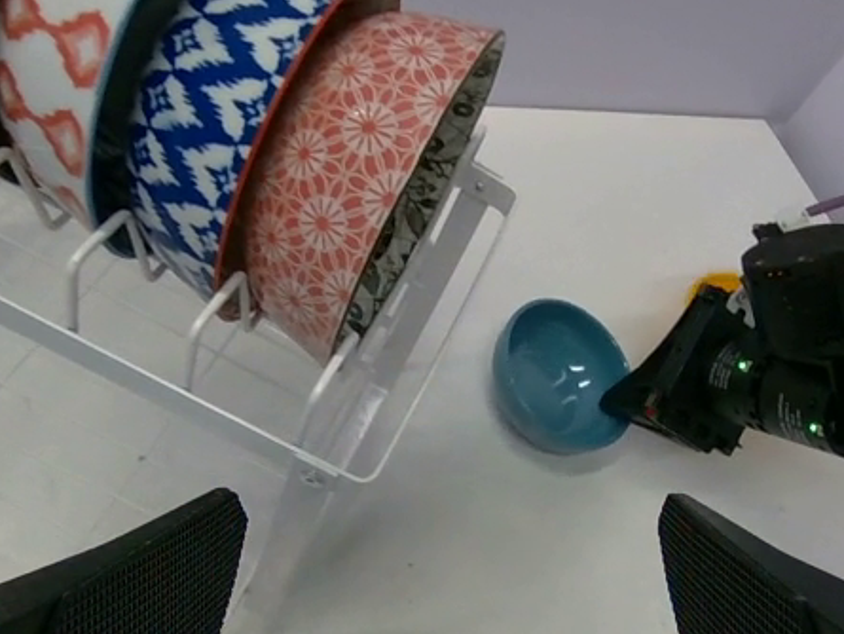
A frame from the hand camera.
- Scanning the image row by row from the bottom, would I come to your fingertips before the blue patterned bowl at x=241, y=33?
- Yes.
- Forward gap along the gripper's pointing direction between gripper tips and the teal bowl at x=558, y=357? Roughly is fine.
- 32cm.
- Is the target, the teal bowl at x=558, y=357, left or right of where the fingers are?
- Right.
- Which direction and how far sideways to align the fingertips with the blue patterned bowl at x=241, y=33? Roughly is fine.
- Left 5cm.
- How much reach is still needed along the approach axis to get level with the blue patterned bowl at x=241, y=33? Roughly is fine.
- 10cm.
